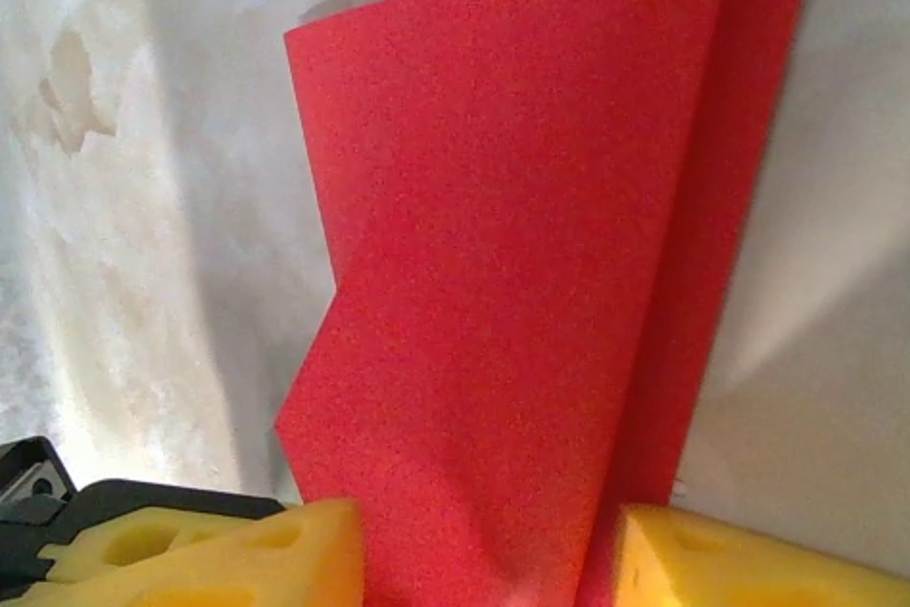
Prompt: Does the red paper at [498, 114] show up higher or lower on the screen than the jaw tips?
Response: higher

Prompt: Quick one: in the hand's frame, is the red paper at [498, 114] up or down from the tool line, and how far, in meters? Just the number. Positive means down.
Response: -0.05

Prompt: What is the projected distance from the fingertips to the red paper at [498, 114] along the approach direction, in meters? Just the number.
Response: 0.01

